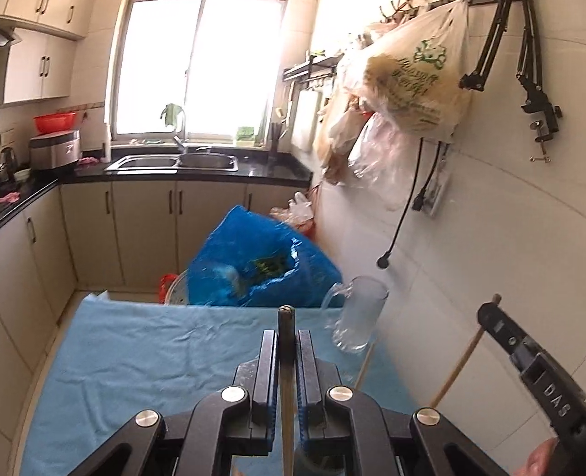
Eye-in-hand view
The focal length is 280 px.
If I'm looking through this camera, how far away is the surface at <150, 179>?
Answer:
In camera coordinates, the surface at <150, 179> has a depth of 51.1 inches.
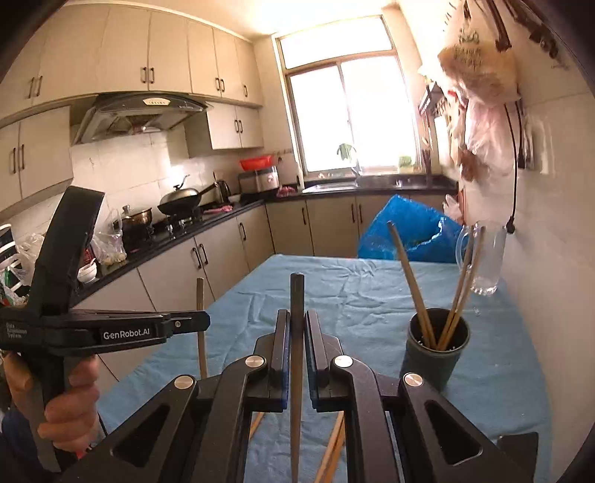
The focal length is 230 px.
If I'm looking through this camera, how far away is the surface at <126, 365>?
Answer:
In camera coordinates, the surface at <126, 365> has a depth of 30.6 inches.
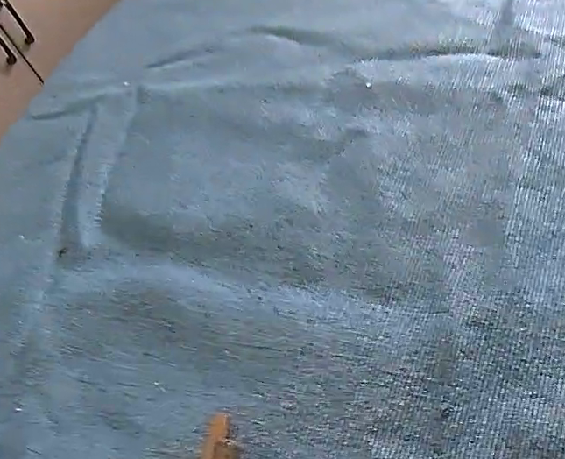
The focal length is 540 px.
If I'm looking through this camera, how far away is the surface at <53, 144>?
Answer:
In camera coordinates, the surface at <53, 144> has a depth of 11.2 inches.
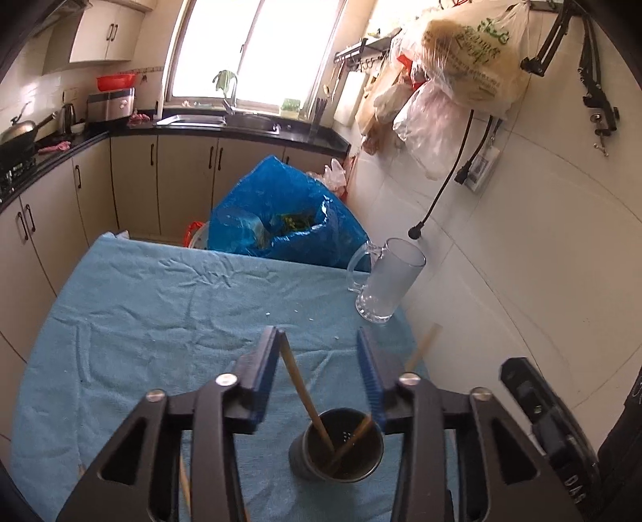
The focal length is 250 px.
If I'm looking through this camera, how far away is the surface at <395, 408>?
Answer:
In camera coordinates, the surface at <395, 408> has a depth of 2.7 inches.
